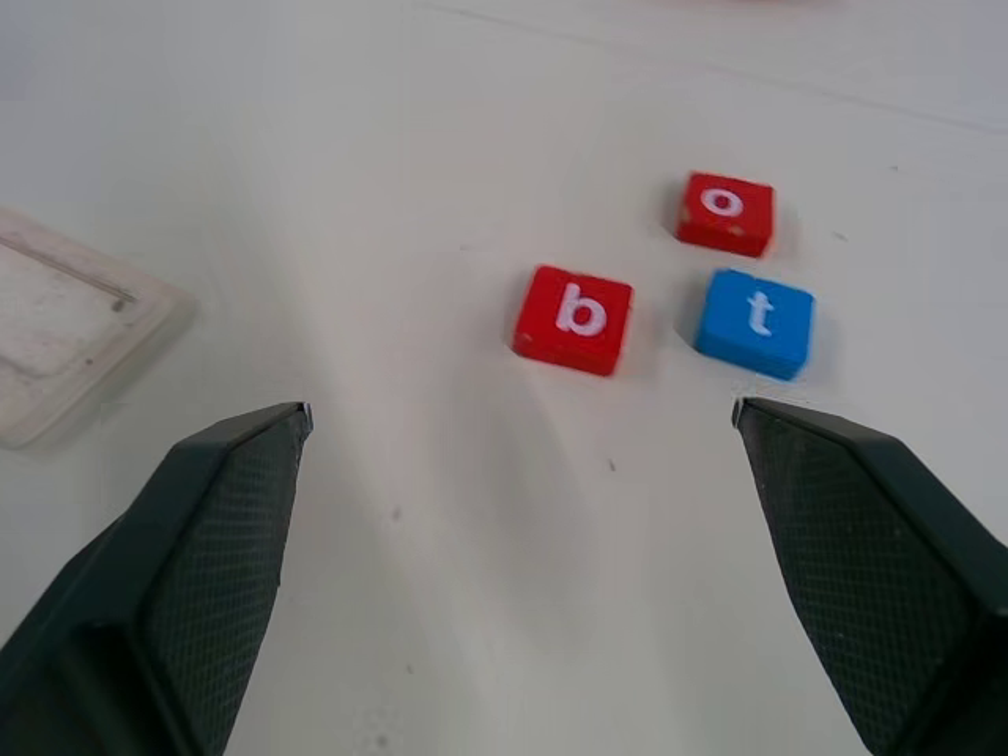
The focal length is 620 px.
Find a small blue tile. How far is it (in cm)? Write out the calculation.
Pixel: (758, 322)
Opposite edges: (704, 309), (808, 339)
Size in the image = √((808 - 704)² + (339 - 309)²) = 108 px
Real size ≈ 3.1 cm
Distance from the camera = focal length · real size / size in the image = 620 · 3.1 / 108 = 17.8 cm
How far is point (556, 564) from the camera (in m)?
0.158
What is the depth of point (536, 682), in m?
0.142
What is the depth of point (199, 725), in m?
0.065
